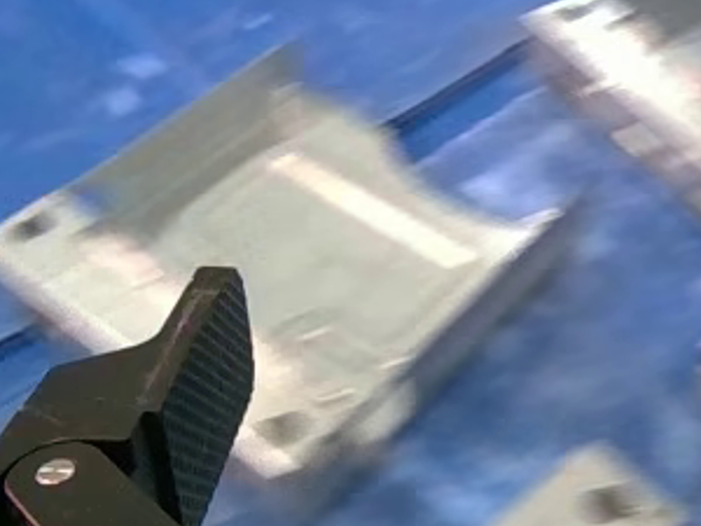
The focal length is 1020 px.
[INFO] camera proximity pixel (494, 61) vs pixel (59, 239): pixel (59, 239)
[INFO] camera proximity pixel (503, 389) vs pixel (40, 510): pixel (40, 510)
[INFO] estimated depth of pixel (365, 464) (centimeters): 24.3
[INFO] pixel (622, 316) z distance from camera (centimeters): 26.3
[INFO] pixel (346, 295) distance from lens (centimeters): 27.6
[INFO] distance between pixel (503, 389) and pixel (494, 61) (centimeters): 13.7
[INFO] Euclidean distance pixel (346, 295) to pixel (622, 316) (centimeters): 7.4
